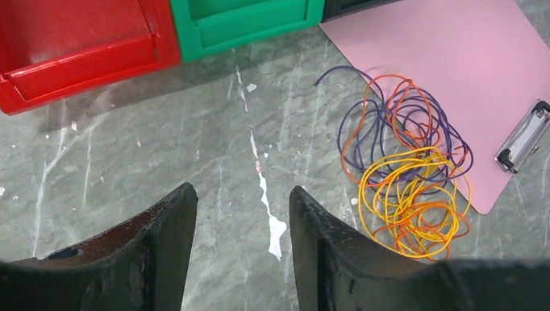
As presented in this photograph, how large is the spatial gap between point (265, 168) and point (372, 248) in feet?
0.731

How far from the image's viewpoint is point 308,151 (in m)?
0.318

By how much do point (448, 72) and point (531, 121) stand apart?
12.0cm

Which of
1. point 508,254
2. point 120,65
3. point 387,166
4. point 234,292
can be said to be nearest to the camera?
point 120,65

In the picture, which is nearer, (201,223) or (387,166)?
(201,223)

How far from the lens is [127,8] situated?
0.270 m

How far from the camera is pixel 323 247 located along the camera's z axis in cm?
8.3

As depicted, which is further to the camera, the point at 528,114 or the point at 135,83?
the point at 528,114

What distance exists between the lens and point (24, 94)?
0.211 meters

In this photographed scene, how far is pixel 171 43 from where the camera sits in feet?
0.765

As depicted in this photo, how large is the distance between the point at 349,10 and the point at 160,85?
0.551ft

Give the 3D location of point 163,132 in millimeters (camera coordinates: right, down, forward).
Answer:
(-90, -19, 276)

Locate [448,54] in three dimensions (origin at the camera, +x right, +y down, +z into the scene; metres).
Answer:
(0.183, -0.107, 0.374)

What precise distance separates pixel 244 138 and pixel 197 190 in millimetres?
59

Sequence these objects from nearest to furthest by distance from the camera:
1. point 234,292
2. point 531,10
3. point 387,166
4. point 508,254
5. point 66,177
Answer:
point 66,177 → point 234,292 → point 387,166 → point 508,254 → point 531,10

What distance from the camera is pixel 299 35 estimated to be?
1.048 ft

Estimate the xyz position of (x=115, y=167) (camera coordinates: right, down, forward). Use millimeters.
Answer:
(-124, 9, 264)

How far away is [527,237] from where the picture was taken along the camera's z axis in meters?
0.401

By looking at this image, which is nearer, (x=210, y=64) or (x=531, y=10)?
(x=210, y=64)

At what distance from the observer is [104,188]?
260mm

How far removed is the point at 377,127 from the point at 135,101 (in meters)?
0.222

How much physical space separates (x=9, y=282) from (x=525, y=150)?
1.535 ft

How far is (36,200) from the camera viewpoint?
24.5 centimetres
